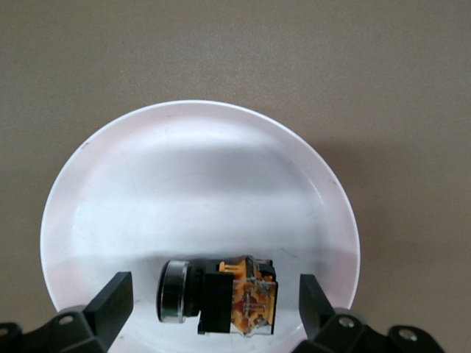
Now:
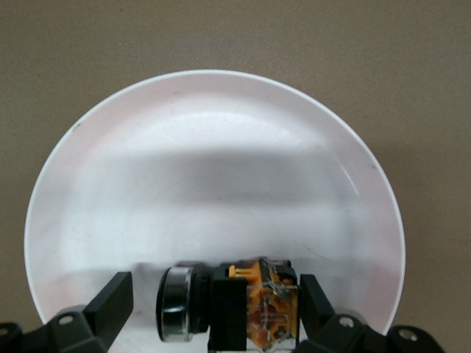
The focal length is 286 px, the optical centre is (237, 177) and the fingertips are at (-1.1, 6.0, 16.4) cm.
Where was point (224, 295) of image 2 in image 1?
[214, 286]
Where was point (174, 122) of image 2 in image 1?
[167, 139]
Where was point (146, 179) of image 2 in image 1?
[144, 187]
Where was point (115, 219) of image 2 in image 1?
[118, 220]
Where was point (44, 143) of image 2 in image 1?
[56, 155]
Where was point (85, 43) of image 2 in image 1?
[91, 70]
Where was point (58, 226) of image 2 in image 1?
[68, 227]
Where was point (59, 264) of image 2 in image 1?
[69, 258]
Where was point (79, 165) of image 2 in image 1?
[86, 176]
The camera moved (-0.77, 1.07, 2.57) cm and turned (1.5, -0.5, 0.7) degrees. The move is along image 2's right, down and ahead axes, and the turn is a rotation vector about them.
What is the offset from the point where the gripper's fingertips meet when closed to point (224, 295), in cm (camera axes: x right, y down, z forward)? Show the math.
Match in image 1: (214, 286)
Lens distortion: small
Without the rotation = (214, 286) rotated by (-1.5, 0.5, -0.7) degrees = (218, 295)
Parallax in x = 218 - 224 = -6 px, too small to triangulate
Depth: about 13.2 cm
Right of the camera = (x - centre x) * depth / focal length = (224 - 237) * 13.2 / 286 = -0.6 cm
Down from the camera = (y - centre y) * depth / focal length = (295 - 177) * 13.2 / 286 = 5.4 cm
From the fingertips = (right, down, depth) - fingertips = (-0.6, 5.4, 13.2) - (-1.1, 6.0, 16.4) = (0.5, -0.6, -3.2) cm
Between the fingers? maybe
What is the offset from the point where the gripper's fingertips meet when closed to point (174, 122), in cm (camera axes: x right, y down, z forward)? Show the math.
Match in image 1: (167, 139)
Lens distortion: small
Without the rotation = (167, 139) rotated by (-1.5, 0.5, -0.7) degrees = (169, 148)
Parallax in y = 148 - 122 = 26 px
Pixels from centre = 148 - 177 = -29 px
Depth = (focal length * move down - pixels from centre * move ahead) / parallax = (286 * 1.07 - (-29) * 2.57) / 26 = (306.02 - (-74.53)) / 26 = 380.55 / 26 = 14.6 cm
Right of the camera = (x - centre x) * depth / focal length = (174 - 237) * 14.6 / 286 = -3.2 cm
Down from the camera = (y - centre y) * depth / focal length = (122 - 177) * 14.6 / 286 = -2.8 cm
From the fingertips = (right, down, depth) - fingertips = (-3.2, -2.8, 14.6) - (-1.1, 6.0, 16.4) = (-2.1, -8.8, -1.8) cm
Between the fingers? no
